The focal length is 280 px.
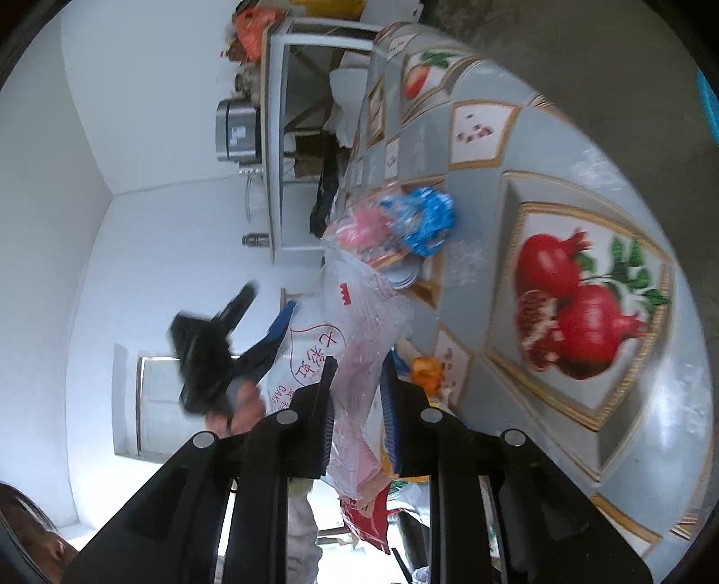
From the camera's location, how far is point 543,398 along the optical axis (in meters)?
0.11

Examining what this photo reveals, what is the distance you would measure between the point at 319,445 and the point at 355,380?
2.05 inches

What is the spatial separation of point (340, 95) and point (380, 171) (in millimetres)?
1095

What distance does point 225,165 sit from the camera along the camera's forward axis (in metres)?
2.22

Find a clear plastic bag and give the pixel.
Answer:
(354, 309)

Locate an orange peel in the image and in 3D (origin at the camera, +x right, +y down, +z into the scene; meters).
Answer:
(425, 370), at (0.064, 0.069, 0.248)

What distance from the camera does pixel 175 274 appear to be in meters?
1.90

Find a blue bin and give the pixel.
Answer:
(707, 108)

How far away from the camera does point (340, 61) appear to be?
1.10 m

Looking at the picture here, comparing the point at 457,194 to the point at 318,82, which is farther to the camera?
the point at 318,82

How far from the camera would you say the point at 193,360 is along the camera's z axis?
239mm

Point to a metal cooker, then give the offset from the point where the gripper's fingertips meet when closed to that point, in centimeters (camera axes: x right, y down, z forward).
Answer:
[236,130], offset (-44.6, -65.4, 68.7)

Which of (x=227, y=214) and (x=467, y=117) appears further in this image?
(x=227, y=214)

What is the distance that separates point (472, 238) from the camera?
17.9 cm

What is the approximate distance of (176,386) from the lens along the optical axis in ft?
5.68

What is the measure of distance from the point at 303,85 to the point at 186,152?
1.30 m

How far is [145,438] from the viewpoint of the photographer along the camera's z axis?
1.50m

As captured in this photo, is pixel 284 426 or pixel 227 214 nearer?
pixel 284 426

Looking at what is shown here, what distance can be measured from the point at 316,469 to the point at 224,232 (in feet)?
7.88

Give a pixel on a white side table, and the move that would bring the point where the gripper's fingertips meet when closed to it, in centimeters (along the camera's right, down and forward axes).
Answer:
[278,135], offset (-28.1, -61.6, 71.4)

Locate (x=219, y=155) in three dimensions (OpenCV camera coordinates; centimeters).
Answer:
(-54.4, -56.2, 89.4)

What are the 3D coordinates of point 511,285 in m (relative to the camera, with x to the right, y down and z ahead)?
(0.089, -0.007, 0.141)
